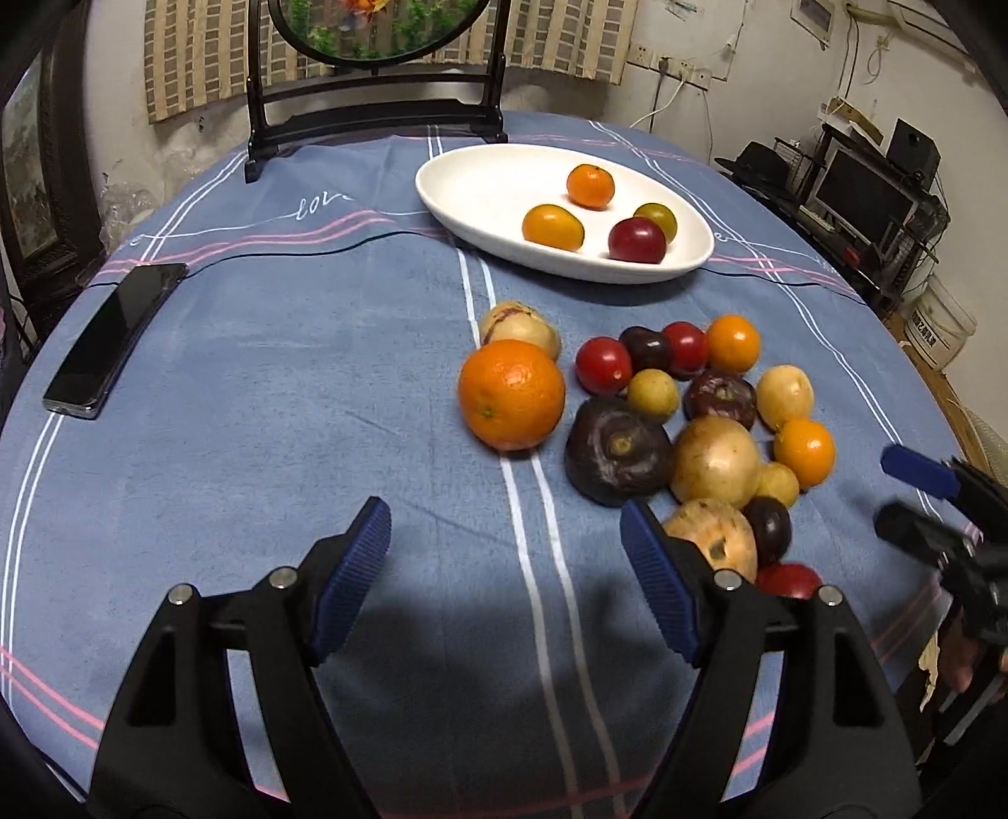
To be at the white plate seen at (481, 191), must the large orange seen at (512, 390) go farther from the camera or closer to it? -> farther
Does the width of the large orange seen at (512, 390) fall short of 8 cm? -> yes
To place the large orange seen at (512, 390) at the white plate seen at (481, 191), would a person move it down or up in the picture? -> up
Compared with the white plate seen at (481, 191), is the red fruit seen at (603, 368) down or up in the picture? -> down
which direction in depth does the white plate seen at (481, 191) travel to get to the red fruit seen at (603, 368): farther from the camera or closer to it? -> closer
